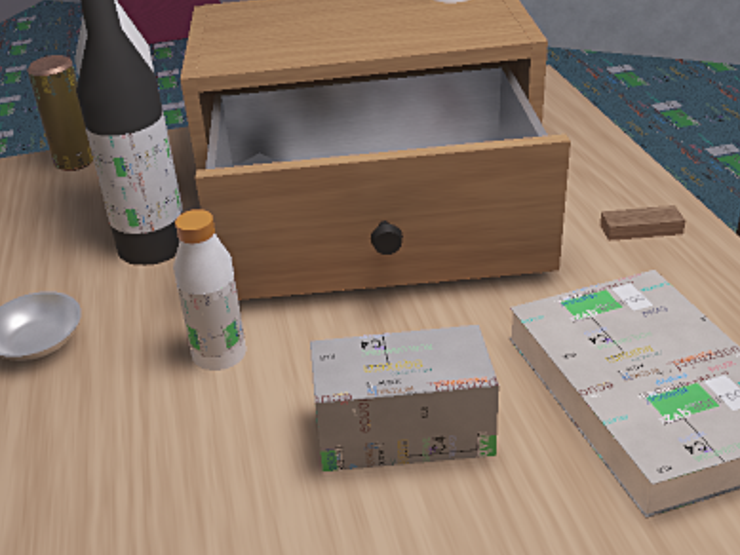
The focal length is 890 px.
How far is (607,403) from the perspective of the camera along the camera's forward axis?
667 mm

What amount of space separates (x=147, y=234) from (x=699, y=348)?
50.8 centimetres

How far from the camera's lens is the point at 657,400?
0.668 meters

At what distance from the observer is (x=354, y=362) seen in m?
0.657

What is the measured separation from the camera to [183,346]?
2.587ft

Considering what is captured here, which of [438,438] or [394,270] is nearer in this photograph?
[438,438]

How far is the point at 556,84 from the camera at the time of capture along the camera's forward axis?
3.854ft

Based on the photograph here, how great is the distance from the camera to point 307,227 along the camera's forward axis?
771 millimetres

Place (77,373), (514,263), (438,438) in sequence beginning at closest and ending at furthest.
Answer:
(438,438) < (77,373) < (514,263)

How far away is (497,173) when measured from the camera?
0.758 metres

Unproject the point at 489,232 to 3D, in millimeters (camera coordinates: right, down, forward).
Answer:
(105, -40, 793)

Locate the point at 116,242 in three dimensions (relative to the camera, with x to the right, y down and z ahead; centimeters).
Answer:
(-25.9, -3.6, 89.1)

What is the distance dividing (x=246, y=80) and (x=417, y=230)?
0.773ft

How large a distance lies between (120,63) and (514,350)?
0.429 meters

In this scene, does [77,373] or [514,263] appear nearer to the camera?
[77,373]

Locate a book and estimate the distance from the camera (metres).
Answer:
[664, 392], 0.674 metres

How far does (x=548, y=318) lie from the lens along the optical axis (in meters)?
0.746

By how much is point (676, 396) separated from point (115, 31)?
552mm
